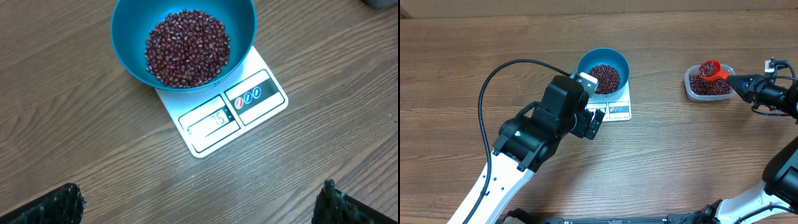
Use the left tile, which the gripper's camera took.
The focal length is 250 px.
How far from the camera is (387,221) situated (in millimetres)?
65

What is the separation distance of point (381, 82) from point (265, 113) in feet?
0.59

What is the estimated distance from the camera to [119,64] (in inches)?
15.18

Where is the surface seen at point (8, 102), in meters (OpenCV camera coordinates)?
(-0.297, -0.015, 0.384)

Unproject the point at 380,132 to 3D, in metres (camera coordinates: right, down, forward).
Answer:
(0.250, 0.029, 0.331)

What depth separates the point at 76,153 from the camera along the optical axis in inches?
14.01

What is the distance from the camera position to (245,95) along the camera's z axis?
0.34m

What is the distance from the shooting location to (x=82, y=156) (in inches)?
13.94

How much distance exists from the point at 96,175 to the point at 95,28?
0.24 m

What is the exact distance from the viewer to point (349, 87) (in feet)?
1.15

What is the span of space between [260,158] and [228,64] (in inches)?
5.31

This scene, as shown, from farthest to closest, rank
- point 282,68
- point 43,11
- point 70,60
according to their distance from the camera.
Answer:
point 43,11, point 70,60, point 282,68

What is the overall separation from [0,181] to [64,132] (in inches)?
4.39

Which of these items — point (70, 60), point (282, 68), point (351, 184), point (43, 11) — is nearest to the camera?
point (351, 184)

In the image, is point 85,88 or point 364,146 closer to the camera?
point 364,146

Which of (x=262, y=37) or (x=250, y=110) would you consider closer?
(x=250, y=110)

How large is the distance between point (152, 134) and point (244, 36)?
0.604 ft

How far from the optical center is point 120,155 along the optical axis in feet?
1.15

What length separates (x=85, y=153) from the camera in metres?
0.35

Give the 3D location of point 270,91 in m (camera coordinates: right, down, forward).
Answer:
(0.099, -0.029, 0.339)

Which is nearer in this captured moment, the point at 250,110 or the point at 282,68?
the point at 250,110

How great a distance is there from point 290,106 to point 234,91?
86mm

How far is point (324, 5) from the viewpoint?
385 mm
